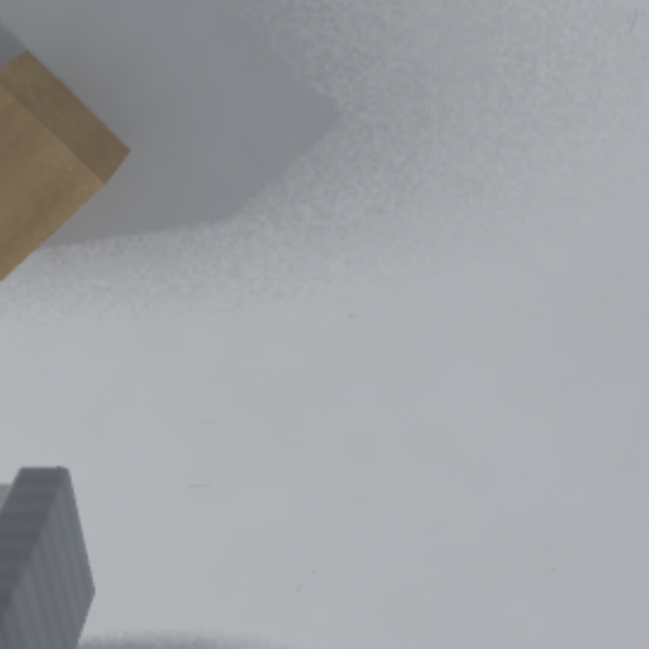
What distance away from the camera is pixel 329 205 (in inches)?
8.23

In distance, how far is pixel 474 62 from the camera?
0.634 ft

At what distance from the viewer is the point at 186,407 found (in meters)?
0.235

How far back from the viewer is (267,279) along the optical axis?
0.218 m

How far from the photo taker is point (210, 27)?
193mm

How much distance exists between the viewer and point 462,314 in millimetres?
219

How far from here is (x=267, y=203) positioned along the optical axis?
0.210 meters

